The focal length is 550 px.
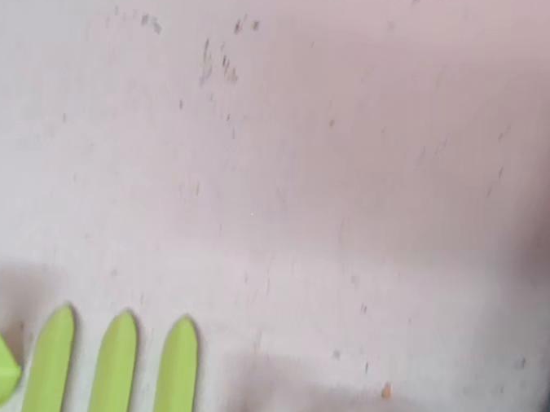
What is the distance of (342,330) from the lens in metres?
0.255

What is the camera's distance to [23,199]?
266 millimetres

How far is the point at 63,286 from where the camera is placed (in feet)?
0.848

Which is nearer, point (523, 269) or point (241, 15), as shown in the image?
point (523, 269)

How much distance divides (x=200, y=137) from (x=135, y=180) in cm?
3.6

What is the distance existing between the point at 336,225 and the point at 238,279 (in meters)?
0.052

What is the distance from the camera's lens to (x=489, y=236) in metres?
0.264

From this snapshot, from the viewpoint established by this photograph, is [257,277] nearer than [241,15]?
Yes

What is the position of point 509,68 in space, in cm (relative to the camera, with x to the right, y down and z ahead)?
(12.5, -6.9, 28.2)

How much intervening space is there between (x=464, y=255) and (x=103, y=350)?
17.1cm

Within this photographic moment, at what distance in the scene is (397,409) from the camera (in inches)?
9.78

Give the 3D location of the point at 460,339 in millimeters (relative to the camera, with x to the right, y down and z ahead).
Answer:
(87, 57, 254)

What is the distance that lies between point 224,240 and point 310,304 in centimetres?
4.9

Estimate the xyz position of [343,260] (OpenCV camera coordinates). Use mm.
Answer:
(33, 24, 261)

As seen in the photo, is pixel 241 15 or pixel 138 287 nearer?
pixel 138 287

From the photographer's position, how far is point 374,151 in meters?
0.272

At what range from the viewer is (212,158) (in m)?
0.271

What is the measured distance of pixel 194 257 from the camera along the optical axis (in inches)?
10.29

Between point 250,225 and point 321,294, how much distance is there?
0.148 ft

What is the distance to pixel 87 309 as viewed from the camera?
0.257 m

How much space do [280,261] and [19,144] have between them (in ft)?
0.449
